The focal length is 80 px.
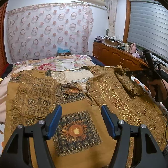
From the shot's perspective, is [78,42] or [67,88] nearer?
[67,88]

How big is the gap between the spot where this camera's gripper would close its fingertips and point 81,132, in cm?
7.8

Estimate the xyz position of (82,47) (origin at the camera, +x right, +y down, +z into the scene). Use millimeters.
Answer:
(-29, -1028, 2052)

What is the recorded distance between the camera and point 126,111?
216 millimetres

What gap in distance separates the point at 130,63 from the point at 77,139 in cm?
147.7

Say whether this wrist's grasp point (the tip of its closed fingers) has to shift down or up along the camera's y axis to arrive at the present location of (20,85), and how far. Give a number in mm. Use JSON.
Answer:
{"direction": "up", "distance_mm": 35}

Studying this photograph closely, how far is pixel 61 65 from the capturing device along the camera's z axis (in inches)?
41.80

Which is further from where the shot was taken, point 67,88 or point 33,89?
point 67,88

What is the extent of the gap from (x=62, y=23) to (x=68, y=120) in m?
2.105

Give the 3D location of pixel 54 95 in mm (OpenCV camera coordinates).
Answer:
(-91, 34, 232)

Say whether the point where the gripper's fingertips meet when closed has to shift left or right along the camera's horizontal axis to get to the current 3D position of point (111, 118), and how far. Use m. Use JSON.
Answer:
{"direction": "right", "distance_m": 0.035}

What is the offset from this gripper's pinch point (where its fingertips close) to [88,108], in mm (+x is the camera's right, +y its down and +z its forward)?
(16, 30, 85)

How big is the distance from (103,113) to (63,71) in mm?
305

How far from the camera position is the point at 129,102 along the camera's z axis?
0.805 ft

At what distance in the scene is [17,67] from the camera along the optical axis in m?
0.830

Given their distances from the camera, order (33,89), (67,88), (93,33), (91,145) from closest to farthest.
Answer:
(91,145) → (33,89) → (67,88) → (93,33)

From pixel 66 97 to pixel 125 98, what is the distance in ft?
0.679

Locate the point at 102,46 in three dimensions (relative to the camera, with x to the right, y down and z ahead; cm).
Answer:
(47.3, -97.0, 186.0)

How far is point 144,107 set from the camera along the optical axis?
22.6cm

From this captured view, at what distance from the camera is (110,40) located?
1.552 m

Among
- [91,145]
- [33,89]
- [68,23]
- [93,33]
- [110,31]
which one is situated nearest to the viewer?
[91,145]

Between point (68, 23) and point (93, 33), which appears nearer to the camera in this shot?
point (68, 23)

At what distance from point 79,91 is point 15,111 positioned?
21.3 centimetres

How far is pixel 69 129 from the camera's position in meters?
0.160

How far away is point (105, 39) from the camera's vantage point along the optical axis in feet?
5.499

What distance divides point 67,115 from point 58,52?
75.98 inches

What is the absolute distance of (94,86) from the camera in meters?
0.293
